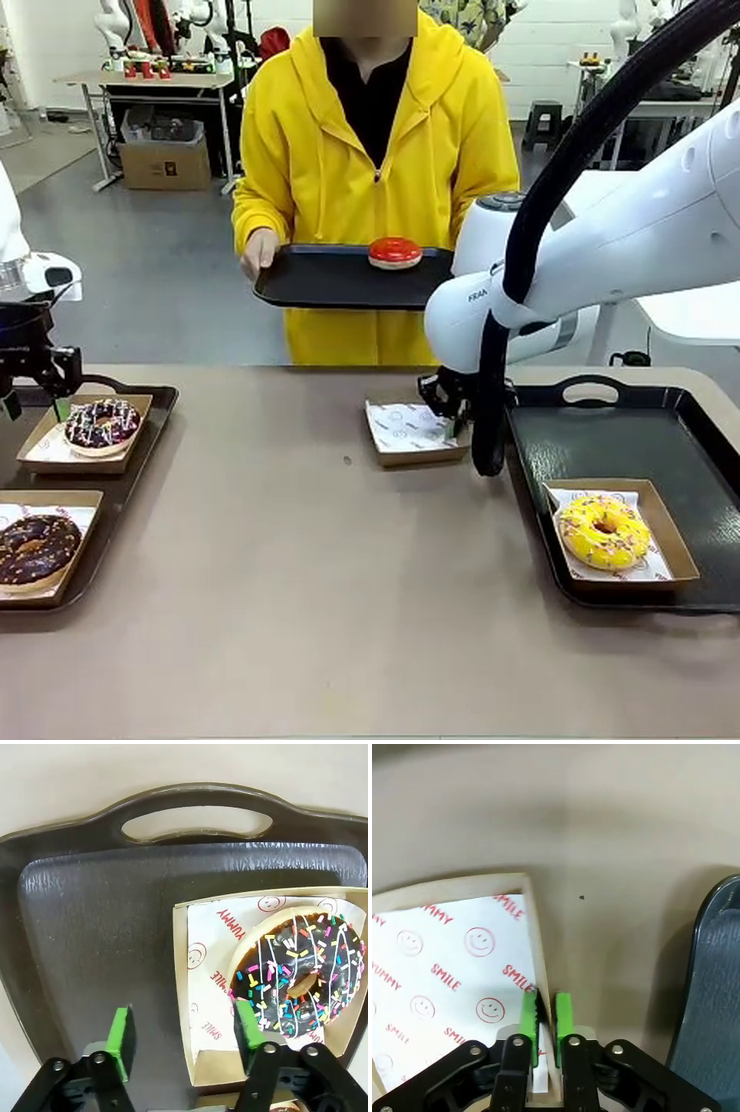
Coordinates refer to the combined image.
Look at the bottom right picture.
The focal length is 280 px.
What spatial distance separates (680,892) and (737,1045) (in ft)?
0.392

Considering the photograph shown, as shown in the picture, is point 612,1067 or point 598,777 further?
point 598,777

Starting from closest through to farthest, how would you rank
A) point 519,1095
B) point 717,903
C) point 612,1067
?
1. point 519,1095
2. point 612,1067
3. point 717,903

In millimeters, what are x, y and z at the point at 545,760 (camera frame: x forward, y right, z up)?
(133, -5, 91)

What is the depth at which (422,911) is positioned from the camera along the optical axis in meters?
0.142

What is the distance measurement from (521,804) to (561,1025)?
11.2 centimetres

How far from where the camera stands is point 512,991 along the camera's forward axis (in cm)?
15.3

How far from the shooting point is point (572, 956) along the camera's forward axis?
0.498 feet

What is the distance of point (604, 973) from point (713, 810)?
11.6cm

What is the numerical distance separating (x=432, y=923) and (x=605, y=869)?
0.098 m

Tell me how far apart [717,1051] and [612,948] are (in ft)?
0.360

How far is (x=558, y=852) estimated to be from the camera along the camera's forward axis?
0.466 feet

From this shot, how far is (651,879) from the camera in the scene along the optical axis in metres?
0.143

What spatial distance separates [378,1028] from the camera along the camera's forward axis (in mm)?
162

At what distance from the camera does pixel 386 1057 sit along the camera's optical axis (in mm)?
165

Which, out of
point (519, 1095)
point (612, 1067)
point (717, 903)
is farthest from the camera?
point (717, 903)

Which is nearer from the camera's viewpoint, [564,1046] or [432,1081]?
[432,1081]

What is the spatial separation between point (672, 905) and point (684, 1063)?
10.6cm

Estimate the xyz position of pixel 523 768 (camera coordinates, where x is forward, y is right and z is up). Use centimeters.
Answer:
(13.4, -1.7, 8.7)

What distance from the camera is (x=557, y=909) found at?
0.484ft

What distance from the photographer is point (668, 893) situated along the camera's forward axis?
0.144 meters

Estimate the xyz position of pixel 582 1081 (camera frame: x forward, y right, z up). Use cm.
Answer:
(7.9, 0.9, -4.9)

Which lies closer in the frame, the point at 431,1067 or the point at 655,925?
the point at 431,1067
